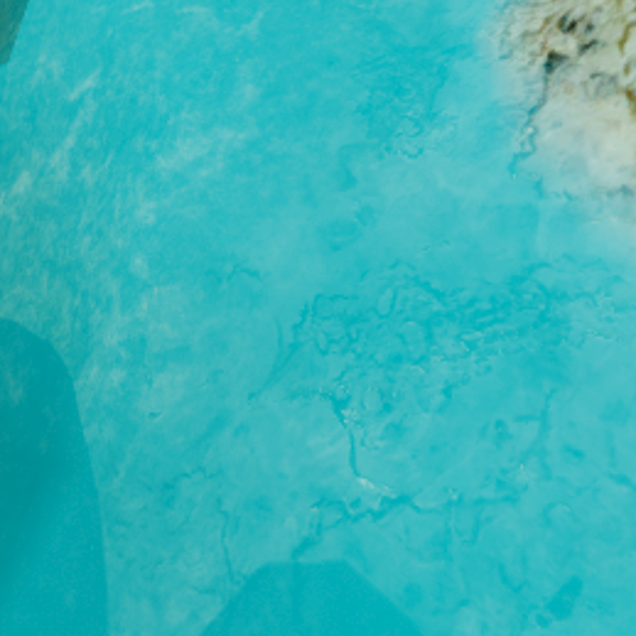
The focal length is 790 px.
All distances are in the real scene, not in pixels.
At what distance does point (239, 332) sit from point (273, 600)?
1987 millimetres

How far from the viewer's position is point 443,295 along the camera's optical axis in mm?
5842

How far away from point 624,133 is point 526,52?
1054mm

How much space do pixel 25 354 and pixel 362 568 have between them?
4647 millimetres

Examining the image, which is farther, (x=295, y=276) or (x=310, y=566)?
(x=295, y=276)

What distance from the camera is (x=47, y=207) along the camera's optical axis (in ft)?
27.4

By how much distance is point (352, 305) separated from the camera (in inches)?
240

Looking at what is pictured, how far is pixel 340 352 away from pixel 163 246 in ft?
6.05

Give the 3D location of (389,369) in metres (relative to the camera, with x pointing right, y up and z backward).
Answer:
(0.46, -0.32, -5.79)

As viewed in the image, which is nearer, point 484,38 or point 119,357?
point 484,38

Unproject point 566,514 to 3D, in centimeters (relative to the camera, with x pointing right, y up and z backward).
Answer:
(140, -110, -509)

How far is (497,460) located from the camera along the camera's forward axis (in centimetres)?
524

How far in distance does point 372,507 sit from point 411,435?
53 centimetres

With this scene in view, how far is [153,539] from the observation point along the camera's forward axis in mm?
6290

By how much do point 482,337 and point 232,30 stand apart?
12.6 feet

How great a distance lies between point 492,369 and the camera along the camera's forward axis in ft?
18.1

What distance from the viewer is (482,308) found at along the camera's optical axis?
18.8ft

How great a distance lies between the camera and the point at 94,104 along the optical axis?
25.6 feet

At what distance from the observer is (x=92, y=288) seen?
24.6 ft

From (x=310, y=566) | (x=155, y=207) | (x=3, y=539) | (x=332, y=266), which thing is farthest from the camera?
(x=3, y=539)

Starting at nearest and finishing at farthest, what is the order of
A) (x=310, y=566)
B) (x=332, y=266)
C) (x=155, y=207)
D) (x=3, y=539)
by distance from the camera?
(x=310, y=566), (x=332, y=266), (x=155, y=207), (x=3, y=539)

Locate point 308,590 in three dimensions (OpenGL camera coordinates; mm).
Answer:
(-115, -1729, -5432)

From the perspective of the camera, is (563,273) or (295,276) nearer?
(563,273)
